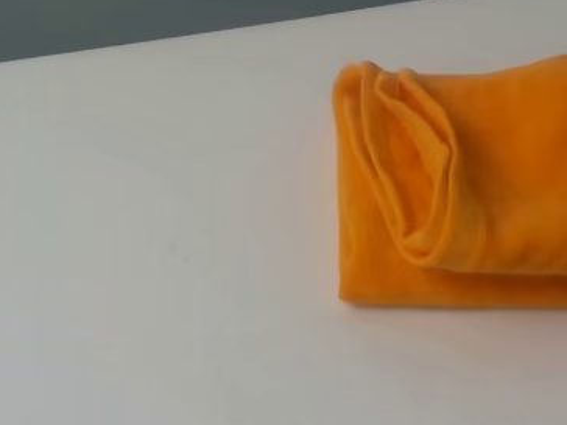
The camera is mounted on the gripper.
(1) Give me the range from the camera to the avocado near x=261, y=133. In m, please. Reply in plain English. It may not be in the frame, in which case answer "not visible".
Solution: not visible
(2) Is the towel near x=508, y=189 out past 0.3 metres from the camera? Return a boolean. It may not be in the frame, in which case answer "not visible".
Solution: True
